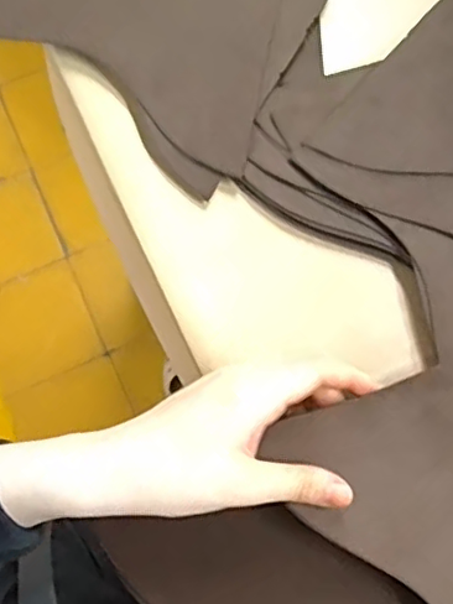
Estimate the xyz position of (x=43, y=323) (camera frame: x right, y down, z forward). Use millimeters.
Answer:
(-323, 38, 1228)

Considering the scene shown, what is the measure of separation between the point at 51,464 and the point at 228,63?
30.2 cm

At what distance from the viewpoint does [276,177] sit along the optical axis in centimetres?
47.2

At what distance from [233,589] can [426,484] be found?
0.386ft

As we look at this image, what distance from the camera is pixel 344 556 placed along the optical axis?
36.5 centimetres

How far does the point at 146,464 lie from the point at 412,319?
0.204 meters

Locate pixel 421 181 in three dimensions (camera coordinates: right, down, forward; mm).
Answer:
(129, -80, 460)

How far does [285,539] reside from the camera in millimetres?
372

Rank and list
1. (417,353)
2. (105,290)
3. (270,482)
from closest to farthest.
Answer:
(270,482) < (417,353) < (105,290)

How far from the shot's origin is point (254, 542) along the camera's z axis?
1.229 feet

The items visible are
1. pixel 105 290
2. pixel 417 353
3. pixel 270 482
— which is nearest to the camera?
pixel 270 482

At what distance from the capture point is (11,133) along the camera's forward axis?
1347 mm

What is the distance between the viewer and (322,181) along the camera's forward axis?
466mm

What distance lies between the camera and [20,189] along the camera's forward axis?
4.287 feet

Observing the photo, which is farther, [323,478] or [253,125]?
[253,125]

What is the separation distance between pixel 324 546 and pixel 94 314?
91.3cm

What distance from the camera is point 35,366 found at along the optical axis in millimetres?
1199

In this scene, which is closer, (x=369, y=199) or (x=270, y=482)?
(x=270, y=482)

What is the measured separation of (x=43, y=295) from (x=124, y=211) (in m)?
0.809

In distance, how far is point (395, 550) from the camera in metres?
0.357

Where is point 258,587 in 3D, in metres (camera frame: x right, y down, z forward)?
(0.017, 0.153, 0.375)

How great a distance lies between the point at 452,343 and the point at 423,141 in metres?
0.139

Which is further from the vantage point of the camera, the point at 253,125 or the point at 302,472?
the point at 253,125
